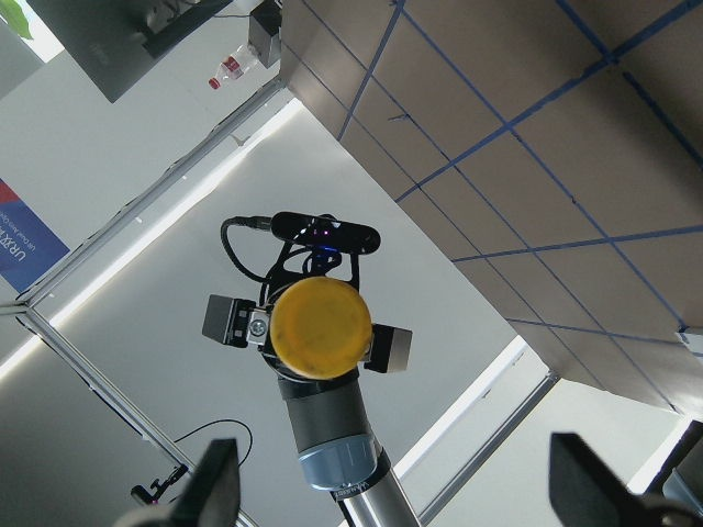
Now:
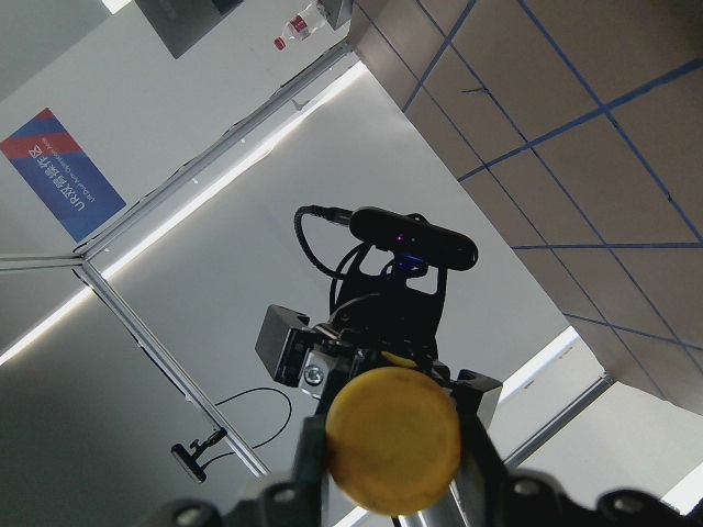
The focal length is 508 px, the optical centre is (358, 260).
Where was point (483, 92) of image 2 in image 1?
[406, 118]
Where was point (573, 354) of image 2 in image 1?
[524, 359]
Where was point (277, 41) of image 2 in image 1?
[211, 81]
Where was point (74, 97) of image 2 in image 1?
[8, 146]
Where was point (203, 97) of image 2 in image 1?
[143, 138]
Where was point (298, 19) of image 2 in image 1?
[230, 59]
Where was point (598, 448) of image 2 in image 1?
hidden
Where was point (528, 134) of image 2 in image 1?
[450, 153]
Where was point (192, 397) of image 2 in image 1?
[150, 437]
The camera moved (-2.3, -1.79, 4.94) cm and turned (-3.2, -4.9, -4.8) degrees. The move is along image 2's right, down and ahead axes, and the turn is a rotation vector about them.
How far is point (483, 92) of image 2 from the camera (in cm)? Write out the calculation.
Same point in image 1: (406, 118)
Lens distortion: small
Without the rotation = (406, 118) rotated by (3.2, 4.9, 4.8) degrees = (465, 91)
Disparity in x = 465 - 483 = -18 px
Pixels from centre = 465 - 358 = 107 px
Depth = (focal length · move right - pixels from centre · move ahead) / disparity = (508 · (-2.3) - 107 · 4.94) / (-18) = (-1168.4 - 528.58) / (-18) = -1696.98 / (-18) = 94.3 cm
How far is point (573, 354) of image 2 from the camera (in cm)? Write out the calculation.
Same point in image 1: (524, 359)
Lens distortion: small
Without the rotation = (524, 359) rotated by (3.2, 4.9, 4.8) degrees = (564, 348)
Disparity in x = 564 - 573 = -9 px, too small to triangulate
Depth ≈ 243.4 cm
